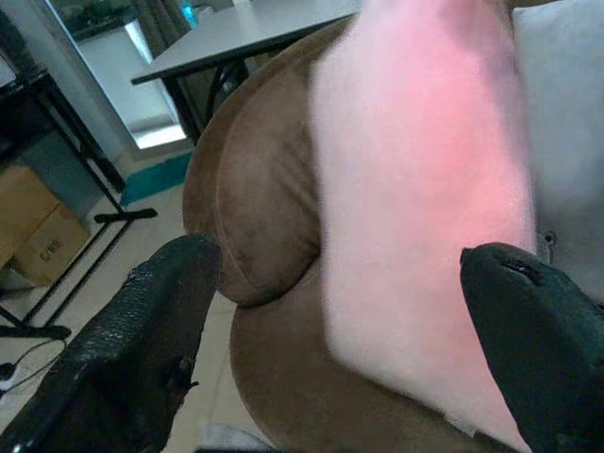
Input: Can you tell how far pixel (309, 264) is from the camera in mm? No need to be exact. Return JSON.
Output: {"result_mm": 766}
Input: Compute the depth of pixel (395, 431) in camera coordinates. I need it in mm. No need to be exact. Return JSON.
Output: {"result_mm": 484}
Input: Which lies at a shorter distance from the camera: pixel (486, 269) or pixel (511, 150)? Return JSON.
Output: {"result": "pixel (486, 269)"}
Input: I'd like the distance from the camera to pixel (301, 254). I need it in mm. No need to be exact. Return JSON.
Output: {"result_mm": 743}
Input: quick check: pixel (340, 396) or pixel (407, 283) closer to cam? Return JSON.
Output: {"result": "pixel (407, 283)"}
